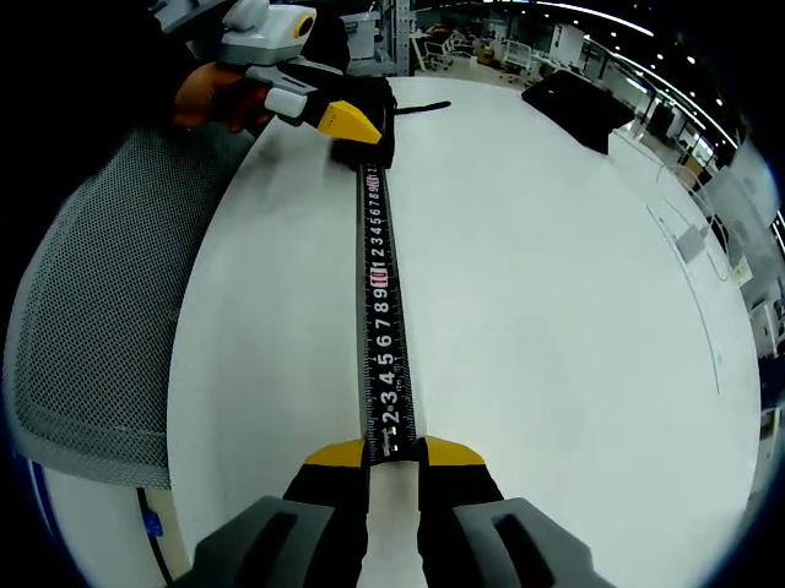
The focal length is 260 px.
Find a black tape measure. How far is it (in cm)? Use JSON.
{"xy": [390, 431], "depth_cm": 10.7}
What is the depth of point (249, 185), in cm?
22.2
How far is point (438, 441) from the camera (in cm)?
9.9
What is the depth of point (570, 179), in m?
0.229
